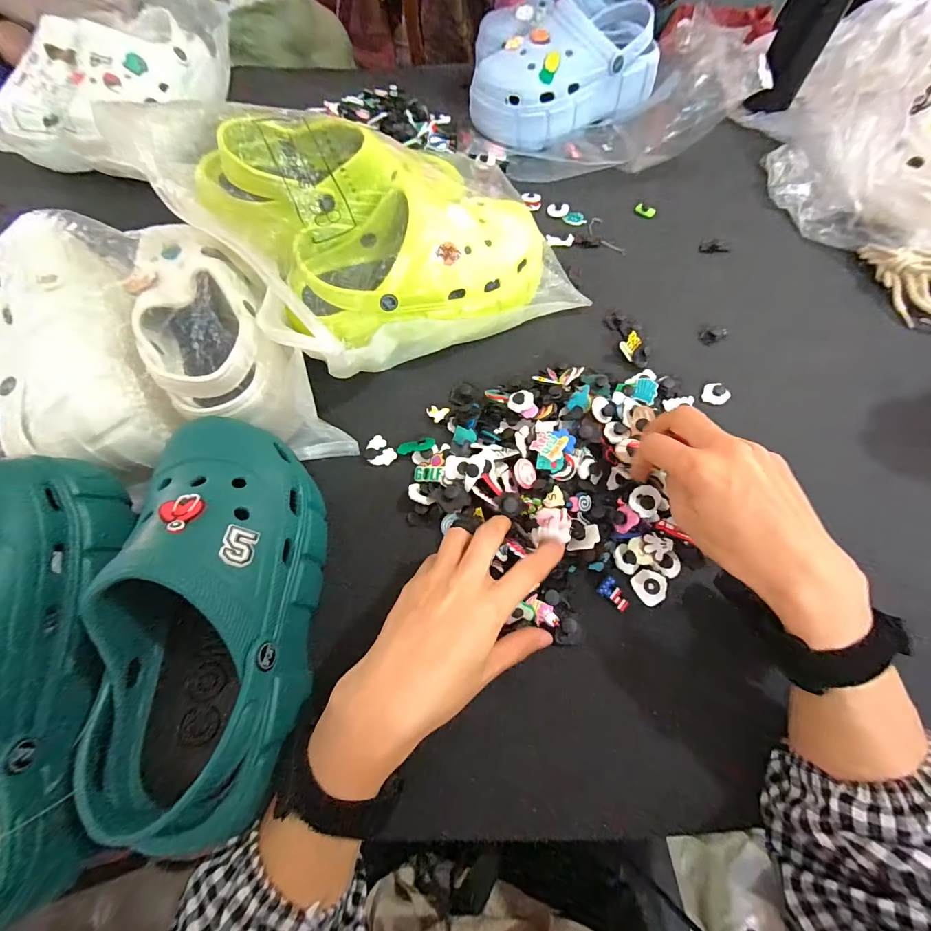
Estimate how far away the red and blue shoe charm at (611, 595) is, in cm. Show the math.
Endpoints: (599, 582), (629, 605)
Real size ≈ 3.0 cm
Size in pixels = √((629 - 599)² + (605 - 582)²) = 38 px
Focal length ≈ 400 px
Depth = focal length · real size / size in pixels = 400 · 3.0 / 38 = 31.6 cm
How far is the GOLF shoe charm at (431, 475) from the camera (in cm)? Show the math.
Endpoints: (413, 473), (444, 475)
Real size ≈ 2.7 cm
Size in pixels = √((444 - 413)² + (475 - 473)²) = 31 px
Depth = focal length · real size / size in pixels = 400 · 2.7 / 31 = 34.8 cm
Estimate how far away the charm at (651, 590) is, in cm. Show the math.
Endpoints: (629, 583), (667, 583)
Real size ≈ 3.0 cm
Size in pixels = 667 - 629 = 38 px
Depth = focal length · real size / size in pixels = 400 · 3.0 / 38 = 31.6 cm
